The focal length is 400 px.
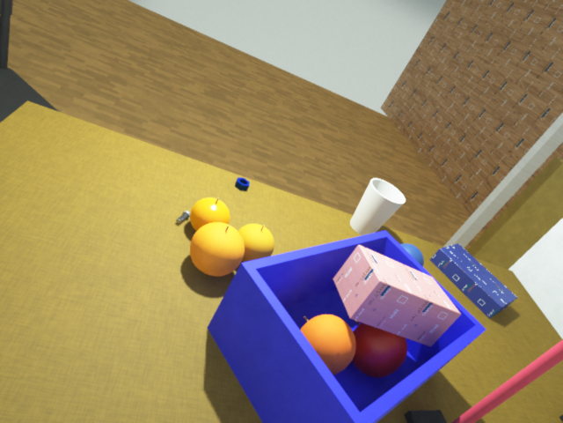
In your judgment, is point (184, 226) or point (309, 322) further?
point (184, 226)

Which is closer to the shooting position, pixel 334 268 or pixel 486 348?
pixel 334 268

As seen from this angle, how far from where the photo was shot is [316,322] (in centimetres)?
49.4

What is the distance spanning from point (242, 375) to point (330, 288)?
0.771 feet

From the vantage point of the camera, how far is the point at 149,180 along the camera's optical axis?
0.69 metres

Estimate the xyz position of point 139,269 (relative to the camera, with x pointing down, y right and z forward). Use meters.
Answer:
(0.077, -0.189, 0.529)

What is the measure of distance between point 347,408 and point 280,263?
0.17m

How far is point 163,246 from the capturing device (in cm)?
58.0

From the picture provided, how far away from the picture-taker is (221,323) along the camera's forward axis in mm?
480

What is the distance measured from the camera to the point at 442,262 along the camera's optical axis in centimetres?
87.8

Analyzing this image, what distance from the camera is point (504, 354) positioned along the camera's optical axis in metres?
0.74

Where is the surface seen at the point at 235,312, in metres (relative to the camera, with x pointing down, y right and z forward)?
(0.116, -0.053, 0.458)

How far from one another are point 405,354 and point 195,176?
0.47 metres

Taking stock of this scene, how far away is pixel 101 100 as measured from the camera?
247.2cm

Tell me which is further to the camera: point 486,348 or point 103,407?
point 486,348

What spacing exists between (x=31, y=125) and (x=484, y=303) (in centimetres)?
91.0

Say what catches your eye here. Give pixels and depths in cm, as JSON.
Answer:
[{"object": "box", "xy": [473, 279], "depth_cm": 83.3}, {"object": "cup", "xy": [376, 207], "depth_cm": 80.7}]

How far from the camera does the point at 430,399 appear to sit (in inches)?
22.52
